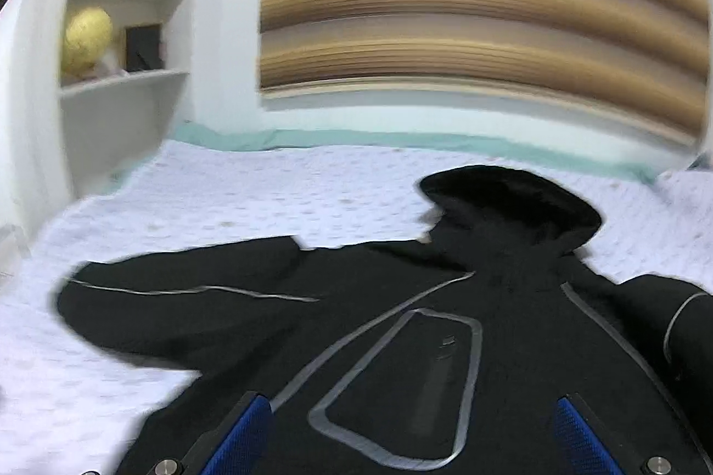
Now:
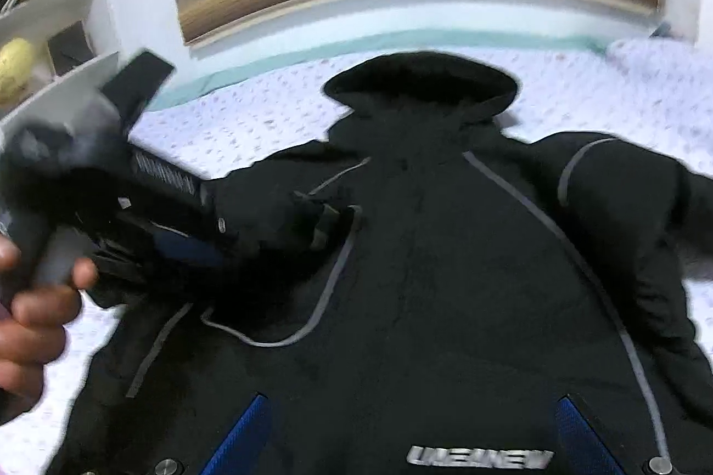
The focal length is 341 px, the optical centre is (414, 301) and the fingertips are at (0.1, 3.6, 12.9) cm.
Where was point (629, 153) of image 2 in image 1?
out of view
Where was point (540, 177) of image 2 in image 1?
[630, 315]
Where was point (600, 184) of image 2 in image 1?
[700, 336]
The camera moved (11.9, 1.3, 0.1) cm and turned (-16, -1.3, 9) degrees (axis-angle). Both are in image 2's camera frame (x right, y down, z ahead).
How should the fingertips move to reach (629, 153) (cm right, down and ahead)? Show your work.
Match in image 1: out of view, so can't triangulate
Estimated depth ≈ 18.0 cm
Right of the camera ≈ 14.5 cm
Down from the camera ≈ -9.9 cm
From the fingertips = (right, down, depth) − fingertips = (14.5, -9.9, 18.0) − (0.1, 3.6, 12.9) = (14.4, -13.5, 5.1) cm
Between the fingers? no
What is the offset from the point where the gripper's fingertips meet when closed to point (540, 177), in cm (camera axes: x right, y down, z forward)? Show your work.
Match in image 1: (630, 315)
Lens distortion: too large to triangulate
Estimated depth ≈ 29.5 cm
Right of the camera ≈ 12.1 cm
Down from the camera ≈ -11.8 cm
From the fingertips = (right, down, depth) − fingertips = (12.1, -11.8, 29.5) − (0.1, 3.6, 12.9) = (12.0, -15.4, 16.6) cm
Between the fingers? no
